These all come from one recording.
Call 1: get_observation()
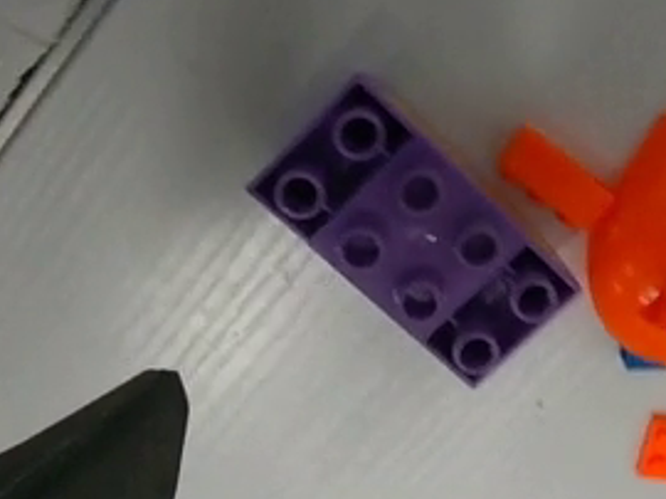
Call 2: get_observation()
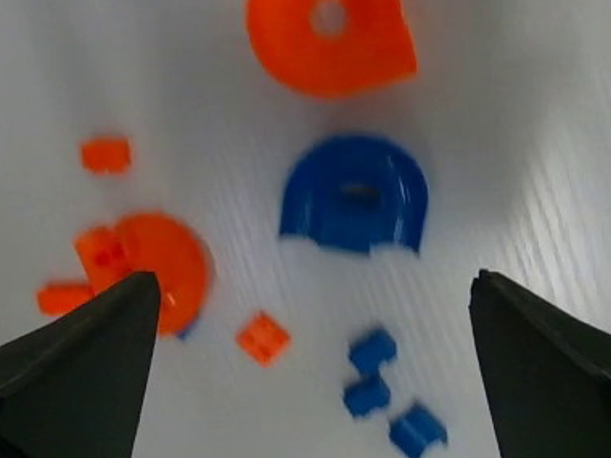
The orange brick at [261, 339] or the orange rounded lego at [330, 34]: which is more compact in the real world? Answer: The orange brick
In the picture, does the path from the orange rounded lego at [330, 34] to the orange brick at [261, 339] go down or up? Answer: Down
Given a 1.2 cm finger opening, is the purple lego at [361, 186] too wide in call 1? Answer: Yes
